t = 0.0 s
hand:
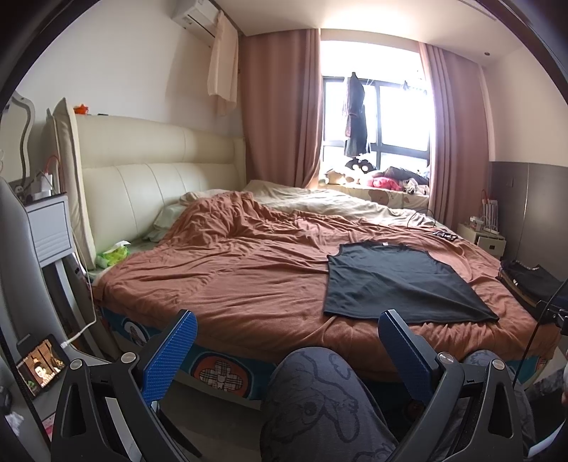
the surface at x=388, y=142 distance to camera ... 7.8 feet
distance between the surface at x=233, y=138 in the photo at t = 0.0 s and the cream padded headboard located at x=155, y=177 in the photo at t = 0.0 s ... 3.6 feet
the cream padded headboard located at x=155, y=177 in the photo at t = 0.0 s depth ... 3.1 feet
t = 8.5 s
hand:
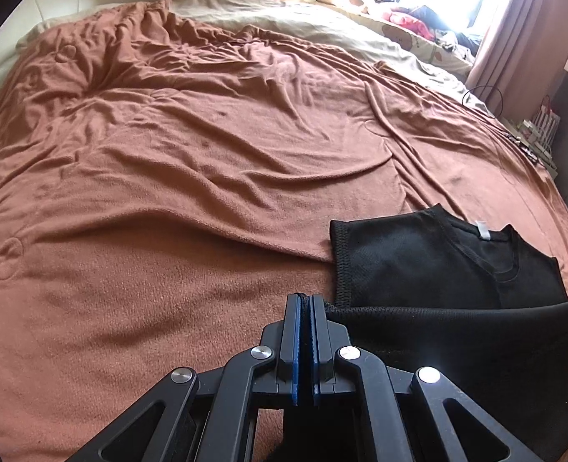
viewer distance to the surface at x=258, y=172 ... 0.8 feet
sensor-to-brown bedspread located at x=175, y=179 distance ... 0.7 feet
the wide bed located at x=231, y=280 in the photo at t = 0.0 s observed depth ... 1.9 feet
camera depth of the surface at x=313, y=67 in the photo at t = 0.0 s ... 4.8 feet
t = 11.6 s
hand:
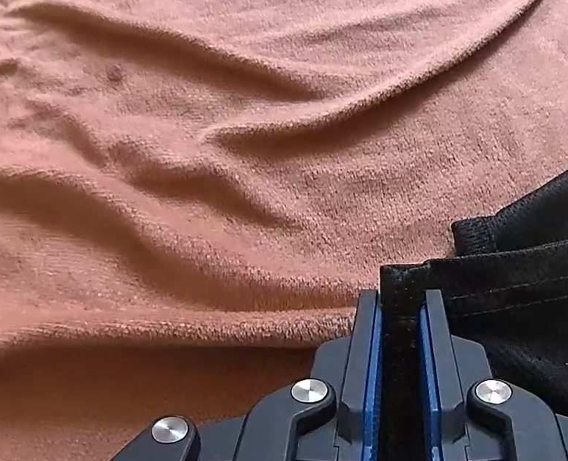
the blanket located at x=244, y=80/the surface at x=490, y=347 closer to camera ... the surface at x=490, y=347
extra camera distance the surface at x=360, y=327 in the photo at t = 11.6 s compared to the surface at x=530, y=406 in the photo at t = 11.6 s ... 0.1 feet
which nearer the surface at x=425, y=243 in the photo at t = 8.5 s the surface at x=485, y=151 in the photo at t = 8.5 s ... the surface at x=425, y=243 in the photo at t = 8.5 s
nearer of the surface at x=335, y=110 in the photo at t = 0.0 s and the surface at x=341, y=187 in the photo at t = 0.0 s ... the surface at x=341, y=187 in the photo at t = 0.0 s
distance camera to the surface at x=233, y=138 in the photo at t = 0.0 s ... 5.9 feet
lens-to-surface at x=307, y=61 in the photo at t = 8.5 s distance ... 1.6 feet
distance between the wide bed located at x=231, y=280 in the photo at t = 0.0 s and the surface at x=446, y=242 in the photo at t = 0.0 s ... 3.2 feet
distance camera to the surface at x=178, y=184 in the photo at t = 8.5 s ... 0.7 feet
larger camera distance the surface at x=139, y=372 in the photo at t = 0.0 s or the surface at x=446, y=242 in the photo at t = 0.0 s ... the surface at x=446, y=242 in the photo at t = 0.0 s
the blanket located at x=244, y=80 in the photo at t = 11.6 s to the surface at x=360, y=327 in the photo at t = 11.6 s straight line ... 0.4 feet
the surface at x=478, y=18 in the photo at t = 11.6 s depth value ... 0.6 feet
